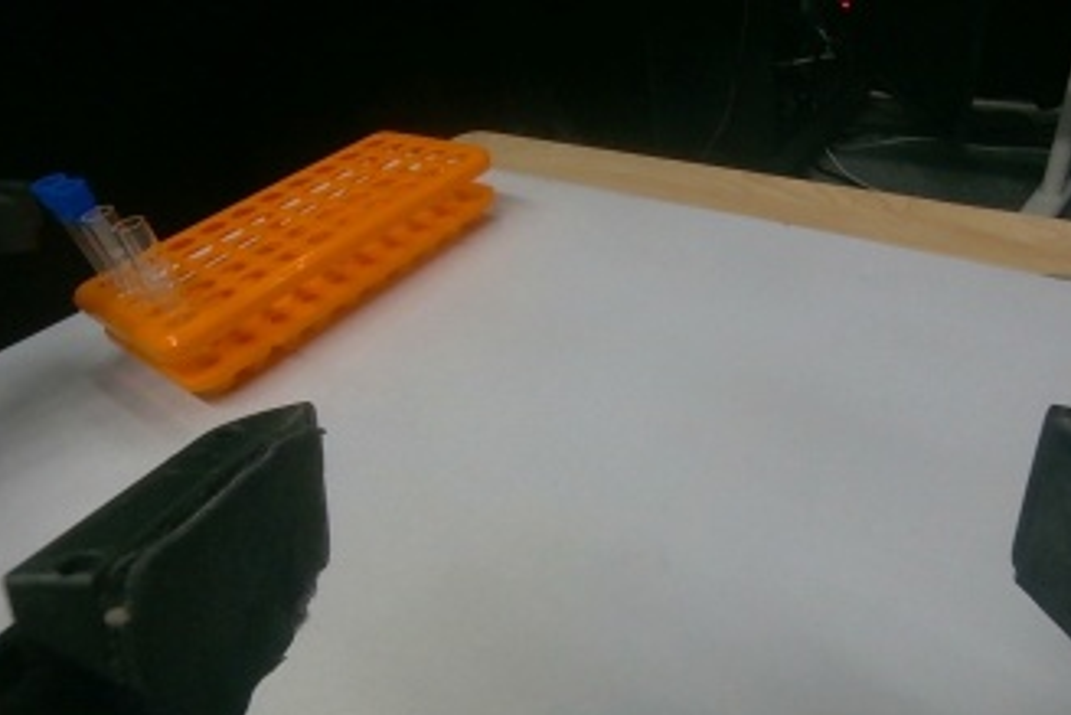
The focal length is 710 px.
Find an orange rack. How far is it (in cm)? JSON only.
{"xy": [282, 262], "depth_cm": 40.0}
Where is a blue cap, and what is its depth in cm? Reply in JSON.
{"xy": [60, 190], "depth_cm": 34.5}
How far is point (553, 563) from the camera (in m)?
0.271
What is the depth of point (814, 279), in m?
0.384
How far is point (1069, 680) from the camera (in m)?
0.208
